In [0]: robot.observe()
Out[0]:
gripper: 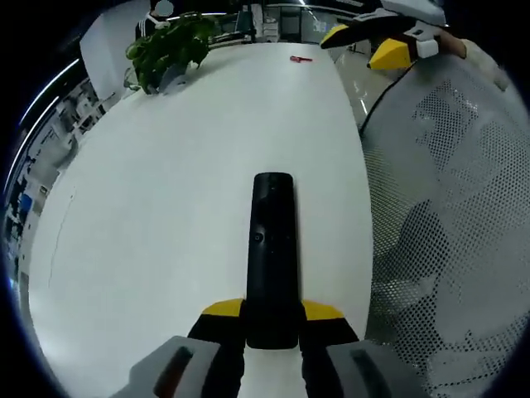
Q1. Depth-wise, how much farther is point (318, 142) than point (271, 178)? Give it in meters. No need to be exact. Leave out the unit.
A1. 0.05

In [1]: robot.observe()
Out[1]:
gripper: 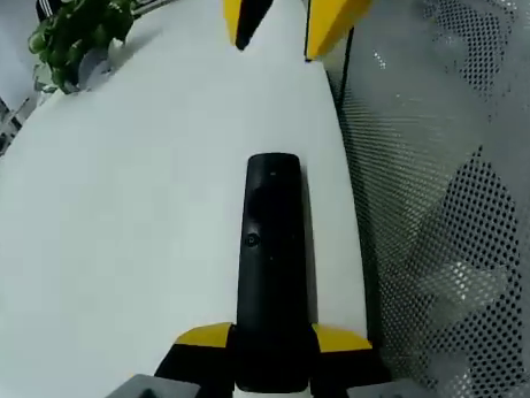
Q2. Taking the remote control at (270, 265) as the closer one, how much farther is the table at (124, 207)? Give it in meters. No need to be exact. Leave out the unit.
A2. 0.07

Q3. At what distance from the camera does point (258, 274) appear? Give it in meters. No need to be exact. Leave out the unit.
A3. 0.12

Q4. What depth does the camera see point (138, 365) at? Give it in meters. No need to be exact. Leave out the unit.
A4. 0.12

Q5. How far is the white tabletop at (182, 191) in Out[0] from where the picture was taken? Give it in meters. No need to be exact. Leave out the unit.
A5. 0.18

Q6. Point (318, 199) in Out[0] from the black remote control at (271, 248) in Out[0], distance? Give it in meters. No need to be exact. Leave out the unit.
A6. 0.07

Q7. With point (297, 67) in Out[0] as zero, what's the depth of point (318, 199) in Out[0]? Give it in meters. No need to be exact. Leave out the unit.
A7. -0.23

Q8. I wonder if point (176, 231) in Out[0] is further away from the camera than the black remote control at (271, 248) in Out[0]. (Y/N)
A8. Y

